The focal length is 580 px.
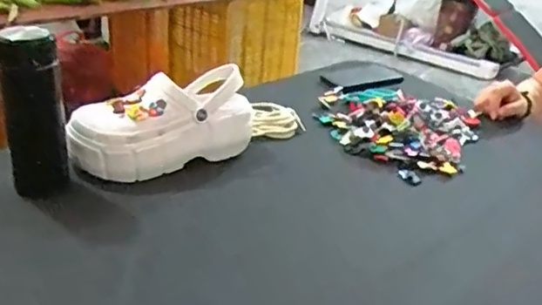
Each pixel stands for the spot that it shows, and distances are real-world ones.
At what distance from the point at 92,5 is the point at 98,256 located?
1922 mm

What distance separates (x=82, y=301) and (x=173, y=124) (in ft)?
1.022

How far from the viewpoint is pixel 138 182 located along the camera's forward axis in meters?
0.756

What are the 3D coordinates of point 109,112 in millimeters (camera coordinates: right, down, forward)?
(-213, -52, 760)

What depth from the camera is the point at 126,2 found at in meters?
2.449

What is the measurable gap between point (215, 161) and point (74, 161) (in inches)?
7.46

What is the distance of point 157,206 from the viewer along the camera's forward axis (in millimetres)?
752

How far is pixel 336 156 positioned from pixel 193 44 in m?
1.491

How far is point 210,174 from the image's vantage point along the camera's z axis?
784 millimetres

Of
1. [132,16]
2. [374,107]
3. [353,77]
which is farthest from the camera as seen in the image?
[132,16]

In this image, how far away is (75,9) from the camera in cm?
235.6

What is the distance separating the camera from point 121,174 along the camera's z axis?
2.458 ft

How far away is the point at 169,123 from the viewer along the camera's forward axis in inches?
29.58

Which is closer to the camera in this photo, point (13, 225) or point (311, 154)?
point (13, 225)

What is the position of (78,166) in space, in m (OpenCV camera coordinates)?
(-0.256, 0.018, 0.771)

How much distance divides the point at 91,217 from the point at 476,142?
612mm

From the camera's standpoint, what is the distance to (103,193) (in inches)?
30.04

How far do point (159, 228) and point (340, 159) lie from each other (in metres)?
0.284

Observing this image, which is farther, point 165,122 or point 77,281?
point 77,281

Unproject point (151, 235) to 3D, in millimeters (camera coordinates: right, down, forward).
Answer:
(-161, 112, 779)

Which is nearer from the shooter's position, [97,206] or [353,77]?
[97,206]

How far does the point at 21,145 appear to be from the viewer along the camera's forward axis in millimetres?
910

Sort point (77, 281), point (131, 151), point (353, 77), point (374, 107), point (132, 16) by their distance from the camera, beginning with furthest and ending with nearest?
point (132, 16) → point (353, 77) → point (374, 107) → point (77, 281) → point (131, 151)
